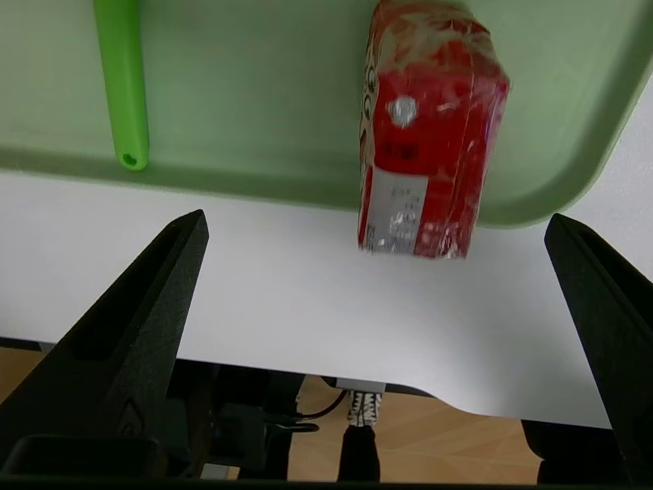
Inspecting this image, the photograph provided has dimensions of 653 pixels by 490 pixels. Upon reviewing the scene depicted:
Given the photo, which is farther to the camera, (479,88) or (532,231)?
(532,231)

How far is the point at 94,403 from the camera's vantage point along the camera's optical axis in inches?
2.75

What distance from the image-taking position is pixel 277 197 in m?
0.201

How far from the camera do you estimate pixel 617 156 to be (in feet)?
0.610

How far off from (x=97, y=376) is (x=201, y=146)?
0.144 m

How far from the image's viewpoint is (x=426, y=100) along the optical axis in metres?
0.104

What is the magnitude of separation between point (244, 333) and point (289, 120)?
0.143 m

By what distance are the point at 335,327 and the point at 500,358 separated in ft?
0.341

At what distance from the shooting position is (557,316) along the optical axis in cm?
24.6

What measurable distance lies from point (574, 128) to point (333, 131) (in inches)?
3.93

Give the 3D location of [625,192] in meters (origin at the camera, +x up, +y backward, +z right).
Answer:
(0.024, -0.197, 0.136)

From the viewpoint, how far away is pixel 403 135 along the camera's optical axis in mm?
109

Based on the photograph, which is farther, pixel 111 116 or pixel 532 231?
pixel 532 231

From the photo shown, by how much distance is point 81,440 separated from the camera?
6.3 cm

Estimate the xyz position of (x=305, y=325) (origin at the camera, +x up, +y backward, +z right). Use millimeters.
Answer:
(-49, -269, -13)

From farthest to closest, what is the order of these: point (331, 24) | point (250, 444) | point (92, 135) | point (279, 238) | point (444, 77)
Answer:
point (250, 444) → point (279, 238) → point (92, 135) → point (331, 24) → point (444, 77)

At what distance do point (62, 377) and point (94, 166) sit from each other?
15.8cm

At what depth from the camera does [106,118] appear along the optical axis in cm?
19.6

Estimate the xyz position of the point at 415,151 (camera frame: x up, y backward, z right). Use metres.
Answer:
(0.023, -0.111, 0.022)

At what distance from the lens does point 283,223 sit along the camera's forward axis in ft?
0.742

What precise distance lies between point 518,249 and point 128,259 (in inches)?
8.26

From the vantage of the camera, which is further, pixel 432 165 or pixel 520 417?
pixel 520 417

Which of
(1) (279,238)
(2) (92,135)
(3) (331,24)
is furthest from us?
(1) (279,238)
